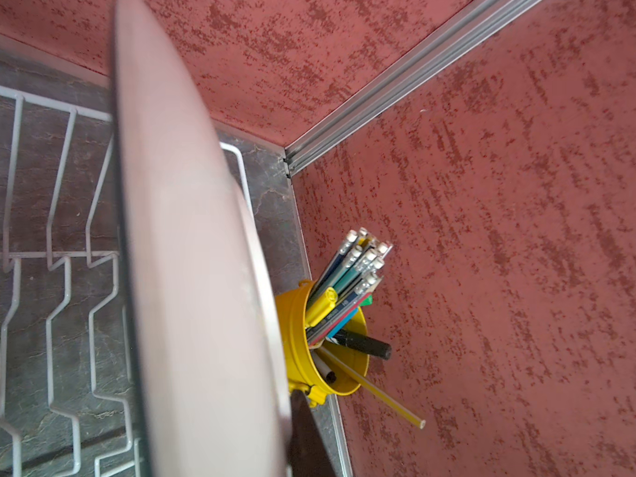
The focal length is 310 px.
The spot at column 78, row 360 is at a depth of 21.3 cm.
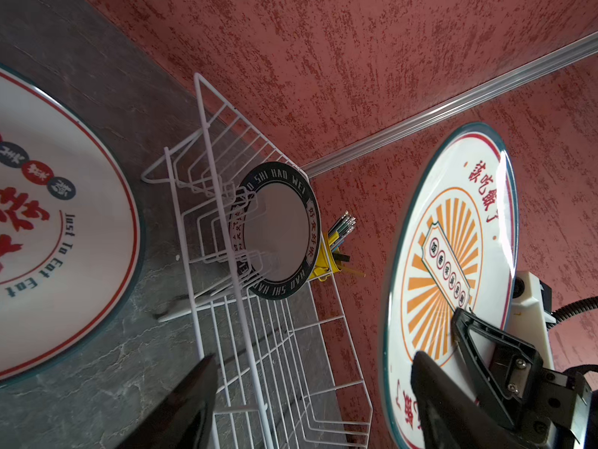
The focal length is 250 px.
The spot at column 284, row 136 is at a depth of 66.2 cm.
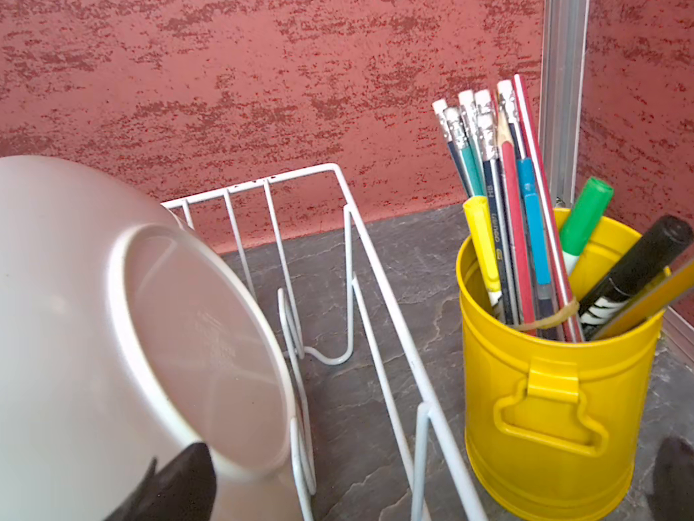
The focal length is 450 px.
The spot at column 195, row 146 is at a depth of 45.0 cm.
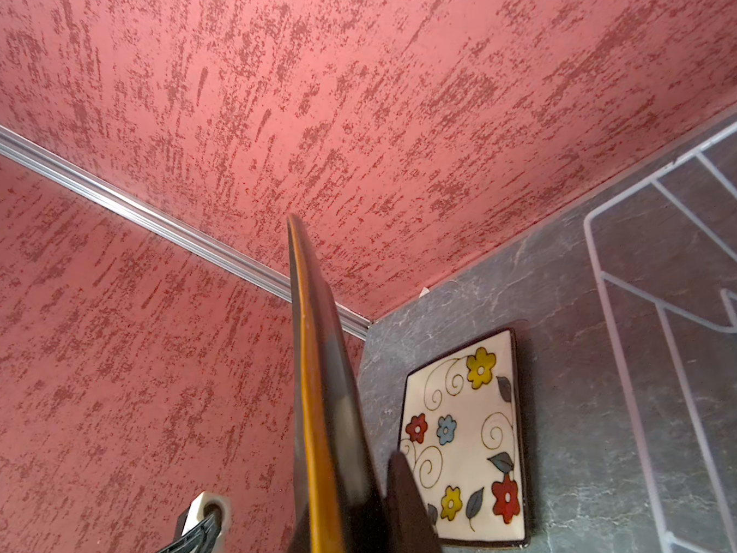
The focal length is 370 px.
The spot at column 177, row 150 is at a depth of 58.0 cm.
